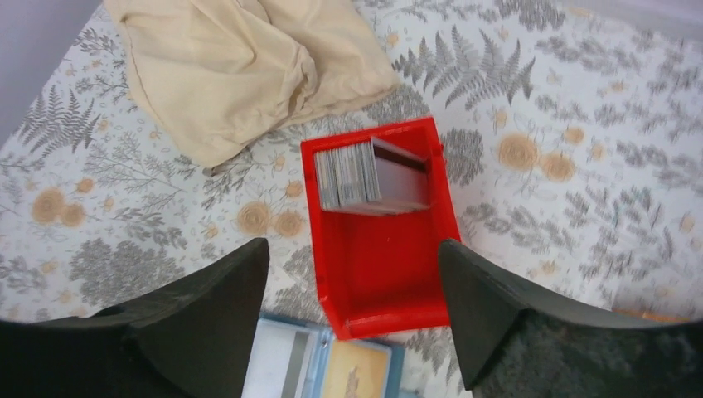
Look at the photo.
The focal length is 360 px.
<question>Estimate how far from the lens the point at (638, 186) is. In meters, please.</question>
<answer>0.342 meters</answer>
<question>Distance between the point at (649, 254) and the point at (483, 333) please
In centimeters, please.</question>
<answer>33.1 centimeters</answer>
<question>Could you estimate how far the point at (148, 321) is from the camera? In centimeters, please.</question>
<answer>6.6 centimeters</answer>
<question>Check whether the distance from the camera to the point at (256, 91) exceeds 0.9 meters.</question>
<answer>no</answer>
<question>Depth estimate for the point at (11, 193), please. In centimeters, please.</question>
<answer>45.9 centimeters</answer>
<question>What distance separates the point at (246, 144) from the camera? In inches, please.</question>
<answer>15.6 inches</answer>
